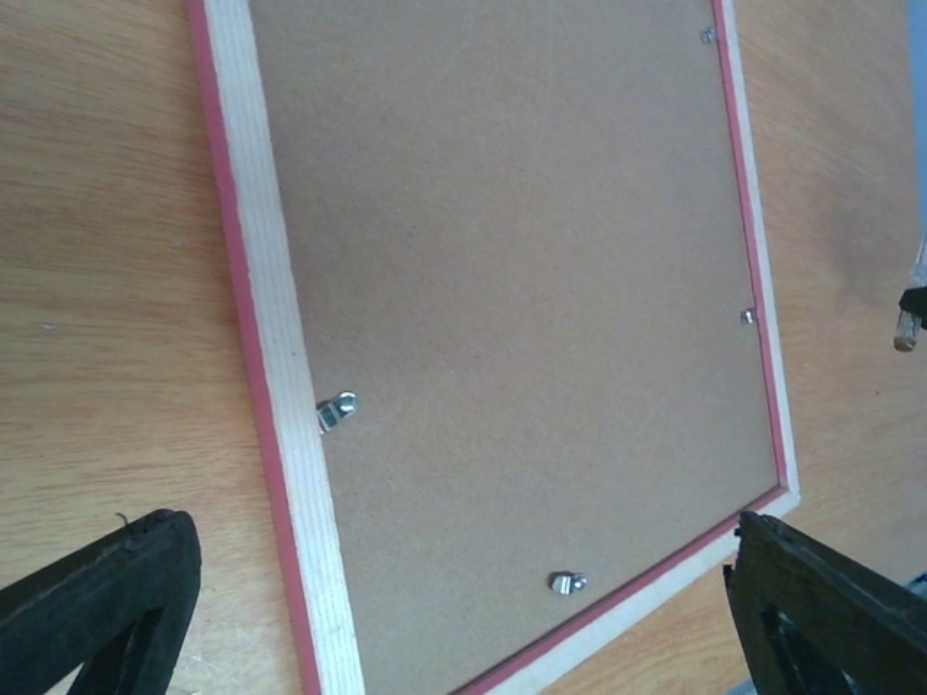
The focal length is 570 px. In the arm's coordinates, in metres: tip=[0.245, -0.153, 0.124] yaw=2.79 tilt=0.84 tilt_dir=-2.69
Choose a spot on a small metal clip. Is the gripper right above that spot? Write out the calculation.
Small metal clip: pixel (333, 411)
Spot straight below the gripper: (246, 474)
Offset right in the picture ≈ 0.028 m
Offset up in the picture ≈ 0.021 m
Picture right, in the arm's axes = (cos(yaw), sin(yaw)) = (cos(2.79), sin(2.79)) = (-0.939, 0.344)
Picture up, in the arm's axes = (-sin(yaw), cos(yaw)) = (-0.344, -0.939)
Move = offset right × picture right + offset up × picture up = 0.028 × (-0.939, 0.344) + 0.021 × (-0.344, -0.939) = (-0.034, -0.010) m
Goal = tip + move = (0.245, -0.153) + (-0.034, -0.010) = (0.211, -0.163) m
Length of the move = √((-0.034)² + (-0.010)²) = 0.035 m
Lined up (within 0.02 m)? 0.035 ≥ 0.02, so no
